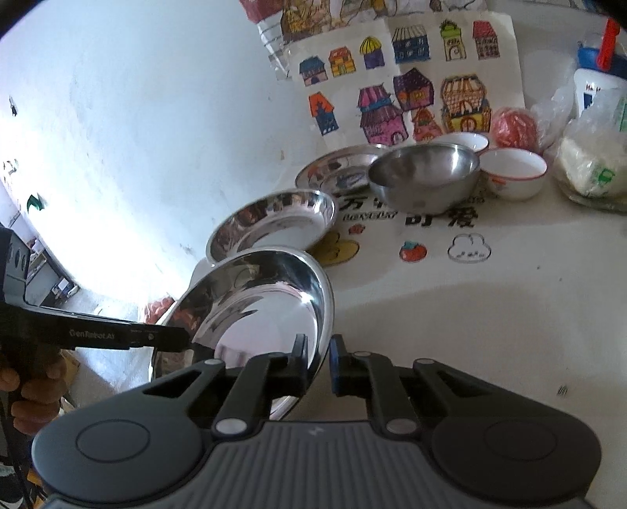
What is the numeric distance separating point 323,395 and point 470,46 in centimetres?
47.0

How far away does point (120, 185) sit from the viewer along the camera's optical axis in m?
0.844

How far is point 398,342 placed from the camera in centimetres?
19.7

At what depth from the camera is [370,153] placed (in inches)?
17.03

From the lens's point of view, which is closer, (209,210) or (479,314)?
(479,314)

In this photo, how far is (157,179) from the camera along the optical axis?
747mm

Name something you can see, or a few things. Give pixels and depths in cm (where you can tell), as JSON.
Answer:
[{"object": "small bowls", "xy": [513, 172]}, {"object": "desk", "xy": [490, 313], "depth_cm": 18.2}, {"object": "drawings", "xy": [408, 78], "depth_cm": 35.2}, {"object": "red ball", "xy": [514, 127], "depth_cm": 27.7}]

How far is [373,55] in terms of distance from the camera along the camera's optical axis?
346mm

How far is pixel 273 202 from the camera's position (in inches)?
15.16

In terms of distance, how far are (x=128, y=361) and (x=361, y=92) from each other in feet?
5.734

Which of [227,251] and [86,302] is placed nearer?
[227,251]

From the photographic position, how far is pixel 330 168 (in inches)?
17.76

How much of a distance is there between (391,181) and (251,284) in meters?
0.195

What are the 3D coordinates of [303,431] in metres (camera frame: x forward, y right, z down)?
(0.054, -0.003, 0.033)

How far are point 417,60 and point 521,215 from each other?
27.7cm

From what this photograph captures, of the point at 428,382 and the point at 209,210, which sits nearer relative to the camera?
the point at 428,382

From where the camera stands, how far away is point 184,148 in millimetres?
624

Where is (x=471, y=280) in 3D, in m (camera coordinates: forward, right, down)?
(0.211, 0.124, 0.007)
